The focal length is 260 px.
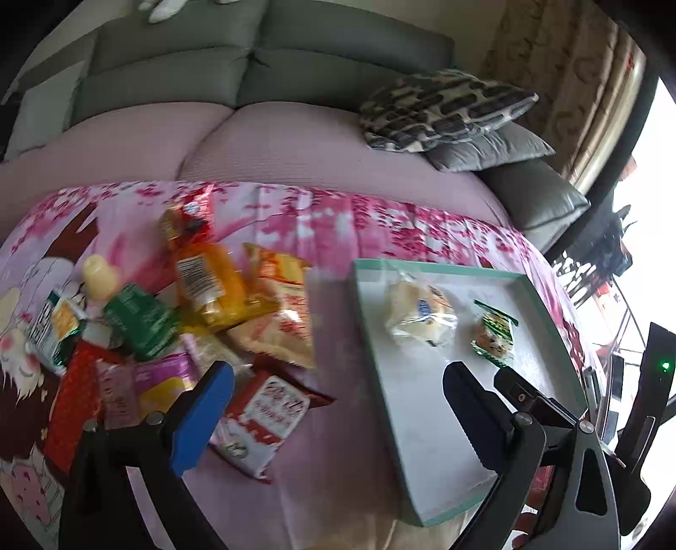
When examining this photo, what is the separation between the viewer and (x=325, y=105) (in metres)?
0.705

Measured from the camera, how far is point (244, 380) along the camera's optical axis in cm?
15.7

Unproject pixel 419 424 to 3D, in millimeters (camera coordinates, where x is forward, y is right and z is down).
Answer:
(183, 67, 108)

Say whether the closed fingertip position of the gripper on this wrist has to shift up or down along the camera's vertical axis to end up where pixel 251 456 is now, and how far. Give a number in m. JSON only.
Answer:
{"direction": "down", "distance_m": 0.064}

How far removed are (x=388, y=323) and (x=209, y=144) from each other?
1.540ft

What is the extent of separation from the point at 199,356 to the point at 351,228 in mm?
227

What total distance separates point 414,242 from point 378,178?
0.525 ft

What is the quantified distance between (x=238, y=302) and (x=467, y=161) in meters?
0.592

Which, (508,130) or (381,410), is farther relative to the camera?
(508,130)

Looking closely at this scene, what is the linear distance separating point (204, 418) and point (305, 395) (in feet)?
0.288

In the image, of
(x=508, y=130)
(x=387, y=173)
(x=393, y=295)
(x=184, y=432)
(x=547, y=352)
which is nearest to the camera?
(x=184, y=432)

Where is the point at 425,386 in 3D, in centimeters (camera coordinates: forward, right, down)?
(20.6, 7.6, 8.2)

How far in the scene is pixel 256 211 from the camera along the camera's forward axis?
28.9 centimetres

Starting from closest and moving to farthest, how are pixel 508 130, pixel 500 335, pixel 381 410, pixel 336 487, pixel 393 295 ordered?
1. pixel 336 487
2. pixel 381 410
3. pixel 393 295
4. pixel 500 335
5. pixel 508 130

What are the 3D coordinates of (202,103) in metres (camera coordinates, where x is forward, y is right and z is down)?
(0.601, -0.442, -0.618)

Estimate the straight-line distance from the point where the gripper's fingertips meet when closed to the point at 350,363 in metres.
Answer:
0.080

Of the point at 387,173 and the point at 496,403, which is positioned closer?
the point at 496,403

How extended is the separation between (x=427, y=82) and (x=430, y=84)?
20 mm

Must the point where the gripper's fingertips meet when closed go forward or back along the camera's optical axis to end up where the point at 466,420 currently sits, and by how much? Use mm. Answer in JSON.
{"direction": "back", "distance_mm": 49}

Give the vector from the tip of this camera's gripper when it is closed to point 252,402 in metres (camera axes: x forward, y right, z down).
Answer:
(0.012, -0.051, 0.033)

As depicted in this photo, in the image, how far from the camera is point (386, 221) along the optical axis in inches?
13.59

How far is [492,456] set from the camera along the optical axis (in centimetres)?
6.1

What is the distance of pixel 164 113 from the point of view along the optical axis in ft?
1.589

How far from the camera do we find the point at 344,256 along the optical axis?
279 millimetres

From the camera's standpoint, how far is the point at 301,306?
0.193 m

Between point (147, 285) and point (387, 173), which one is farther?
point (387, 173)

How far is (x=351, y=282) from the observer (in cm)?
24.5
